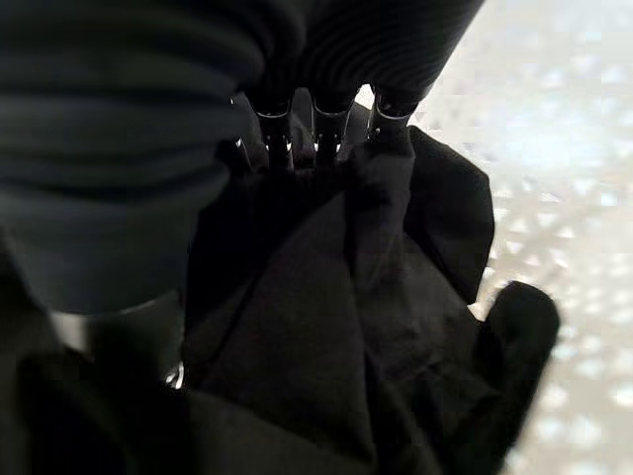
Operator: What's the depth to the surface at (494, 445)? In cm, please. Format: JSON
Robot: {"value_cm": 6.8}
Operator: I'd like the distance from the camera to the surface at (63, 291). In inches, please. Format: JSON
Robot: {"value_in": 2.6}
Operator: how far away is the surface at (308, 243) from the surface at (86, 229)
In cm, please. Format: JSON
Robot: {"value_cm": 5.9}
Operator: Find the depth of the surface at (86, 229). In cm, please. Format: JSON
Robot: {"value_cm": 5.6}
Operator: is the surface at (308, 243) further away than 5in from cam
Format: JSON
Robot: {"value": false}
